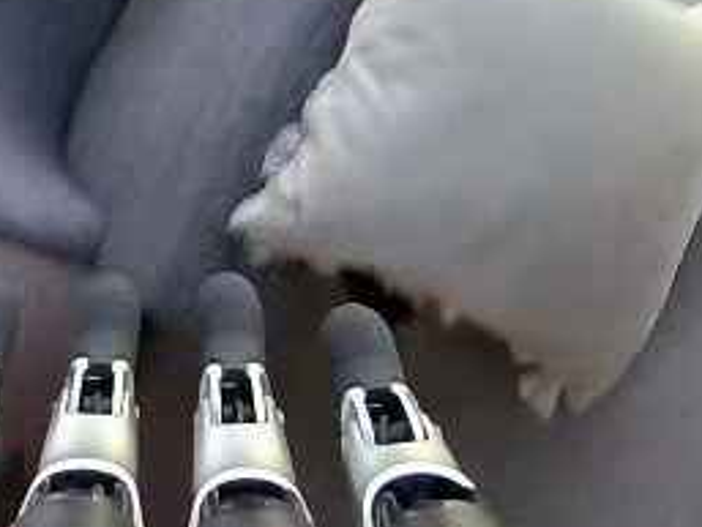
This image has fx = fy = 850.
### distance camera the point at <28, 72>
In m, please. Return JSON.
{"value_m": 1.24}

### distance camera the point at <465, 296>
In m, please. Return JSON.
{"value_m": 0.86}

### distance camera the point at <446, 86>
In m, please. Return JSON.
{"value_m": 0.79}

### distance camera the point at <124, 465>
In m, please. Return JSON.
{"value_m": 0.12}

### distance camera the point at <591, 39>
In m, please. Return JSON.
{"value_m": 0.84}

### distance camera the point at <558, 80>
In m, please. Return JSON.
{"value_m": 0.82}

